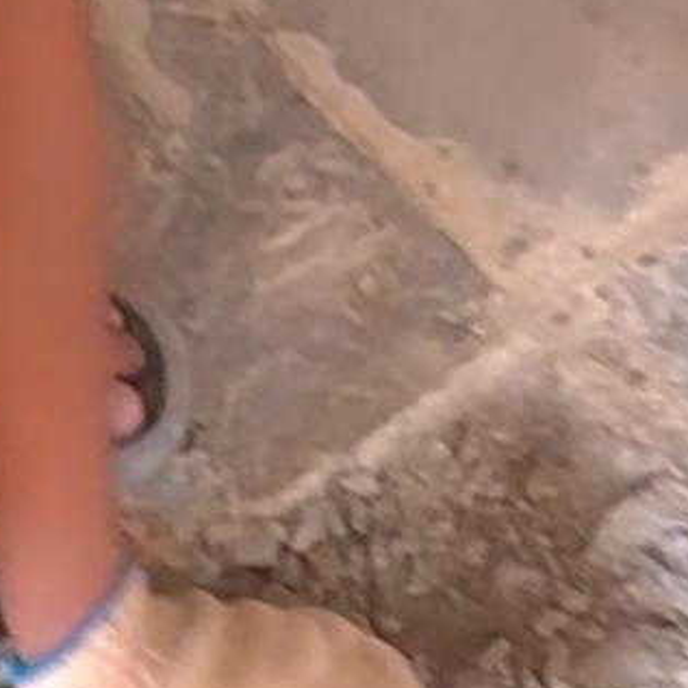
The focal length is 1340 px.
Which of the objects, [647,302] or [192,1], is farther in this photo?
[192,1]

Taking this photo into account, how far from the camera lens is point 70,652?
465 mm

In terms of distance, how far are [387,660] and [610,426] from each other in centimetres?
15.9

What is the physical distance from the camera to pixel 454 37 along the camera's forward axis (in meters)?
0.705

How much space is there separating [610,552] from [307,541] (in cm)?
13.3

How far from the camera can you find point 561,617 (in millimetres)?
580

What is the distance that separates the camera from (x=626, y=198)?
0.653m

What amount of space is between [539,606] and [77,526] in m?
0.222

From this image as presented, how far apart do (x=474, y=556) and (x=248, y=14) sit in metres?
0.307

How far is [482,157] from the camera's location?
66.6 cm

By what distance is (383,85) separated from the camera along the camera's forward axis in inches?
27.14

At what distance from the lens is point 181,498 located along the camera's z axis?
58.8 centimetres

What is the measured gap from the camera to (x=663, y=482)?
584mm

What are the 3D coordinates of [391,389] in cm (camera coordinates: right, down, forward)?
(2.2, 2.1, 60.9)

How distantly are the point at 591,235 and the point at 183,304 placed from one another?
0.196 meters

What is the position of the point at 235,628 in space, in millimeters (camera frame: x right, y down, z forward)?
(-41, 106, 493)

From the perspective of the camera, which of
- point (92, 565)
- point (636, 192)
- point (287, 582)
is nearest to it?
point (92, 565)

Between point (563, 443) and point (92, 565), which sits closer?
point (92, 565)

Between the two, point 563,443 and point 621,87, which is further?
point 621,87

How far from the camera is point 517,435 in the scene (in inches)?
24.37

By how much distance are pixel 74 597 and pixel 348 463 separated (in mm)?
163

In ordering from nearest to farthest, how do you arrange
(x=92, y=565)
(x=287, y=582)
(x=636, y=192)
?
(x=92, y=565)
(x=287, y=582)
(x=636, y=192)

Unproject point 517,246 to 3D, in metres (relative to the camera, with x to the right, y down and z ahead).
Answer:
(0.082, -0.046, 0.644)
